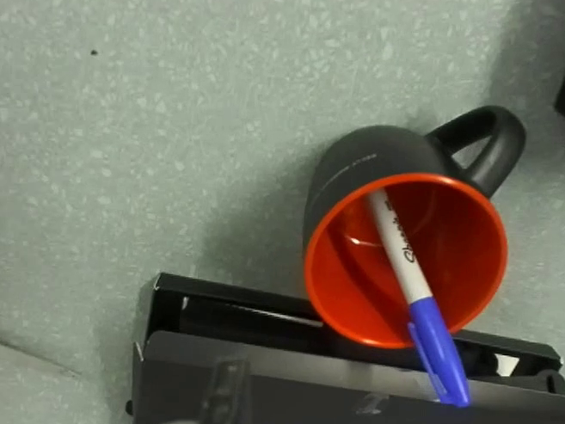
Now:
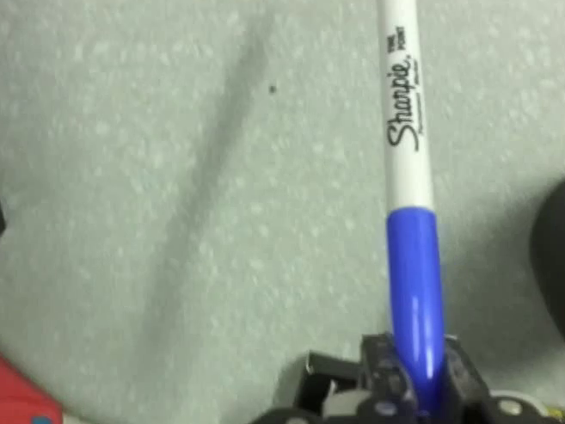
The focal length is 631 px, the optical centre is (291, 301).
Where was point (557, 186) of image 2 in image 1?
[350, 130]
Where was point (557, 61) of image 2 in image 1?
[337, 24]
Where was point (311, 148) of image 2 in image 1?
[136, 101]
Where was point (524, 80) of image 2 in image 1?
[310, 41]
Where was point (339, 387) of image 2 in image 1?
[185, 303]
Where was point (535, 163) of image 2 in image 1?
[330, 112]
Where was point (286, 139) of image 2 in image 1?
[113, 94]
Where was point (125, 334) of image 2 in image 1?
[1, 261]
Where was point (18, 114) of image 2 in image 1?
out of view
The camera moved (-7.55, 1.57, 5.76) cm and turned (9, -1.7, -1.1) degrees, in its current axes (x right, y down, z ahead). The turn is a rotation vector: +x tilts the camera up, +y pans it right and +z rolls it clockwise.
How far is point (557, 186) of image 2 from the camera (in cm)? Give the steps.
Same point in image 1: (350, 130)
Lens distortion: small
Corrected for the turn = (350, 130) rotated by (-9, 1.7, 1.1) degrees = (369, 234)
Parallax in x = 369 - 557 = -188 px
Pixels from centre = 369 - 291 = 78 px
Depth = (focal length * move right - pixels from centre * move ahead) / parallax = (631 * (-7.55) - 78 * 5.76) / (-188) = (-4764.05 - 449.28) / (-188) = -5213.33 / (-188) = 27.7 cm
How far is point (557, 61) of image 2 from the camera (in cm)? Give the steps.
Same point in image 1: (337, 24)
Lens distortion: small
Corrected for the turn = (337, 24) rotated by (-9, 1.7, 1.1) degrees = (357, 136)
Parallax in x = 357 - 557 = -200 px
Pixels from centre = 357 - 291 = 66 px
Depth = (focal length * move right - pixels from centre * move ahead) / parallax = (631 * (-7.55) - 66 * 5.76) / (-200) = (-4764.05 - 380.16) / (-200) = -5144.21 / (-200) = 25.7 cm
